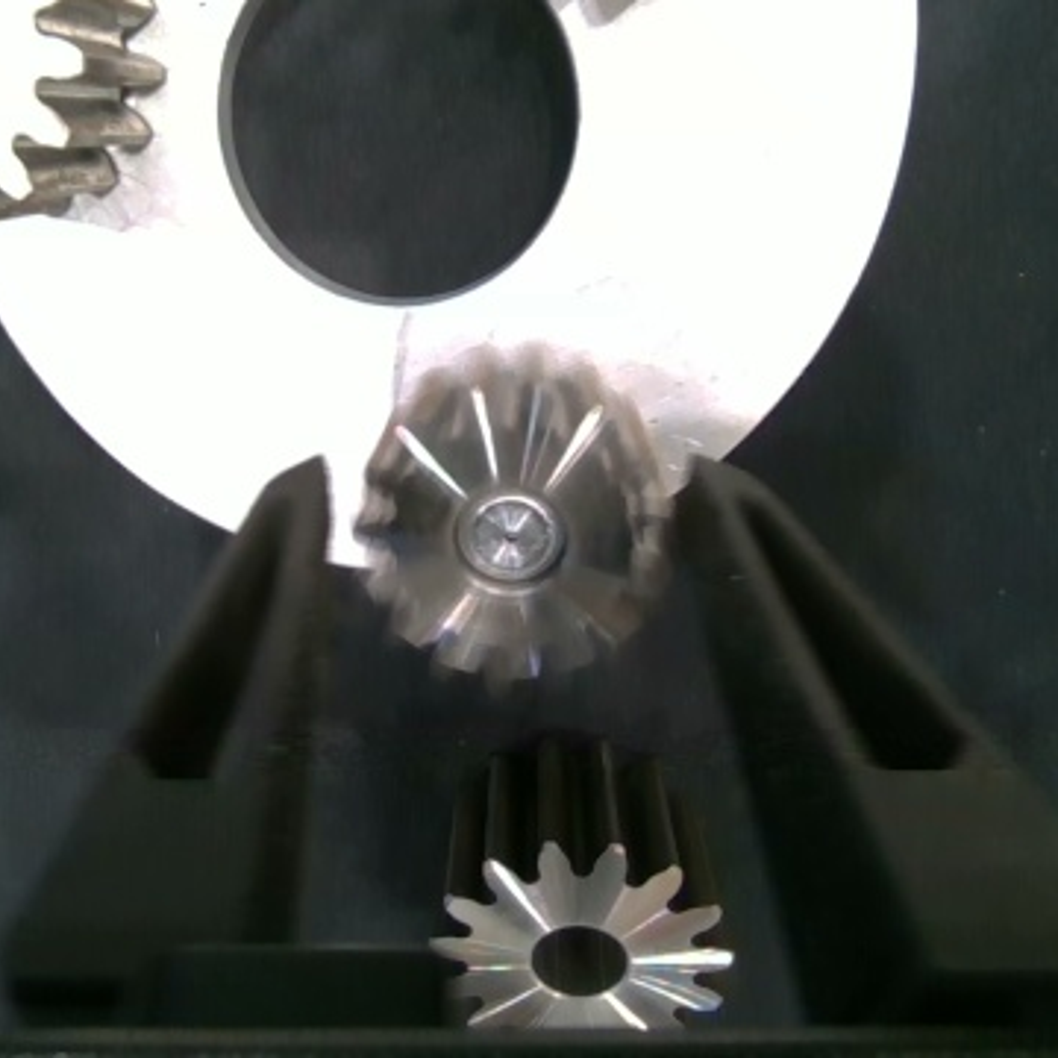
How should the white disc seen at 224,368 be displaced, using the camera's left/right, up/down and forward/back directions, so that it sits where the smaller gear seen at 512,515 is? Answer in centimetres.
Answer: 4.1 centimeters to the right; 2.3 centimeters down; 3.2 centimeters back
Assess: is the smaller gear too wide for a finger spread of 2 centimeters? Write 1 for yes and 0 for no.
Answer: 1
